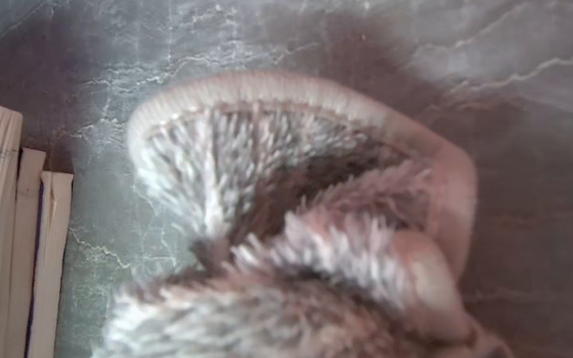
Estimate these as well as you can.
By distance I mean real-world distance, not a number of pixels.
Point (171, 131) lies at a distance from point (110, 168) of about 9.7cm.
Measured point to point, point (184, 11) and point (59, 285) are 12.4cm apart.
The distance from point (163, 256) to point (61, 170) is 7.2cm.
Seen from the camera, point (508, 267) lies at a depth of 9.3cm.
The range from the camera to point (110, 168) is 16.0cm.
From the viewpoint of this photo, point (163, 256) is 14.3cm away.
